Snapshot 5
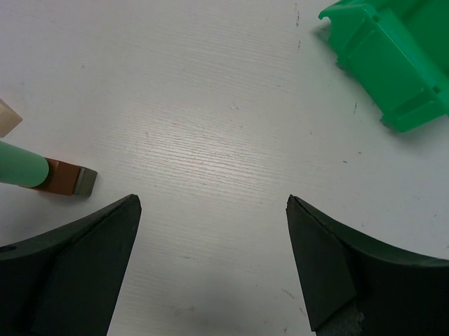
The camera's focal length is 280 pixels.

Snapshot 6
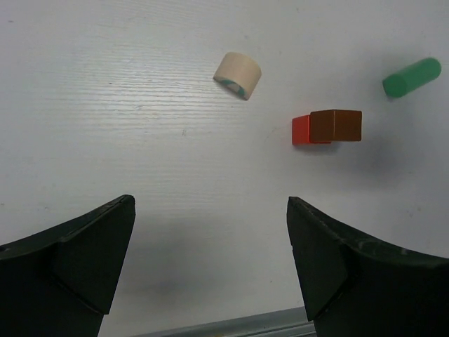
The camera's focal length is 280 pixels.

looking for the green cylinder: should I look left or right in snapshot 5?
left
